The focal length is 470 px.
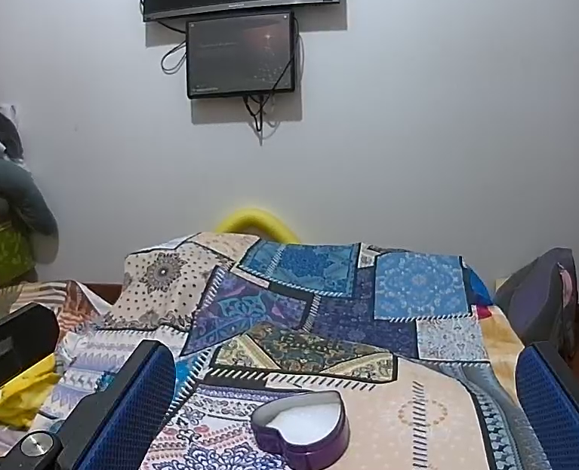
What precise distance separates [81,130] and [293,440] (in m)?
1.701

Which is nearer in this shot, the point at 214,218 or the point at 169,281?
the point at 169,281

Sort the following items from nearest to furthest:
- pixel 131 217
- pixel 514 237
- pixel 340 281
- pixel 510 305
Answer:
pixel 340 281 → pixel 510 305 → pixel 514 237 → pixel 131 217

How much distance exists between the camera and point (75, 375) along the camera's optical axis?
0.746 metres

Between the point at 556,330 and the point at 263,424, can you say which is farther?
the point at 556,330

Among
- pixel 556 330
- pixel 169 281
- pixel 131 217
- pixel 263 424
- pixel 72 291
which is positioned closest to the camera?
pixel 263 424

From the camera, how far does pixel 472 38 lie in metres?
1.485

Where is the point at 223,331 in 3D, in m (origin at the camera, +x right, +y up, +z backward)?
(-0.109, -0.157, -0.748)

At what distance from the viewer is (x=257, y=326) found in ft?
2.242

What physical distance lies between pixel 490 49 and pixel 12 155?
1.960 meters

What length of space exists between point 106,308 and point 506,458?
107.3cm

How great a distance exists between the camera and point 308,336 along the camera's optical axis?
661 mm

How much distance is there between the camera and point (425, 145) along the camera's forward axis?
161.6cm

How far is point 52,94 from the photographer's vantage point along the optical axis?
1732 millimetres

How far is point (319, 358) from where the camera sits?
0.604 metres

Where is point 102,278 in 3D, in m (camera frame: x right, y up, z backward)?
(-0.824, -0.192, -1.931)

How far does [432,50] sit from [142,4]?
3.564 ft

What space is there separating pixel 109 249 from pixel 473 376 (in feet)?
5.283

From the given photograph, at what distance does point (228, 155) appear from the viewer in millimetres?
1719

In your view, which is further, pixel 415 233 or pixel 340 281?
pixel 415 233

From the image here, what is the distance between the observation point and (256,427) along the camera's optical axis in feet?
1.476

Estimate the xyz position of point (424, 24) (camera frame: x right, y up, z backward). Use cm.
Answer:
(46.8, 75.2, -149.5)
